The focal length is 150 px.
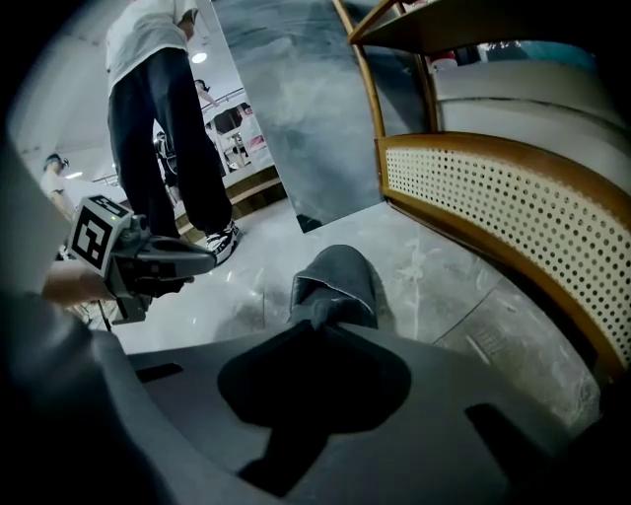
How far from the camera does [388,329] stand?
17.2 cm

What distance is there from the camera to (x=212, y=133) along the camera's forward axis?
3.932 ft

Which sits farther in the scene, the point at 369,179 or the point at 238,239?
the point at 238,239

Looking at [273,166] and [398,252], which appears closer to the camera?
[398,252]

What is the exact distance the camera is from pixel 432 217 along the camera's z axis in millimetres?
271

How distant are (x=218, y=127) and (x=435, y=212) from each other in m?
2.077

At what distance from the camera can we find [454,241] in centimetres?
23.8

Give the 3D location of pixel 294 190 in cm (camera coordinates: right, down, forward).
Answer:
(-6.1, -14.6, 36.6)

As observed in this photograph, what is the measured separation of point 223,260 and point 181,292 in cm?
19.8

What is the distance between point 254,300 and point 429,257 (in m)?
0.351

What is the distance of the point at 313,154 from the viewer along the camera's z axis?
0.328m

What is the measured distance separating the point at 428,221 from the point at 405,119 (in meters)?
0.311

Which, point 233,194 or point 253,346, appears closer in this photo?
point 253,346

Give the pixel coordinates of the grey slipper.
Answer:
[335,278]

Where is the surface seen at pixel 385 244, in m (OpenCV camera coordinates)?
(0.142, -0.007, 0.300)

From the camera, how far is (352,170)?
370mm

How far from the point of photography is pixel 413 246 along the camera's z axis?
0.269 m

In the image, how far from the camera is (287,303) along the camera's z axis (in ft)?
0.851
